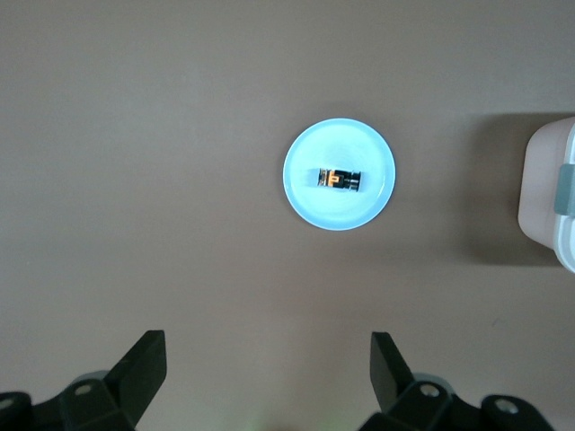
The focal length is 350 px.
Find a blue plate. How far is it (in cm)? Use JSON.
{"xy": [344, 144], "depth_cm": 58.3}
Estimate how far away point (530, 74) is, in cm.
55.4
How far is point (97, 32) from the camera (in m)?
0.58
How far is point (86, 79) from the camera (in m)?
0.59
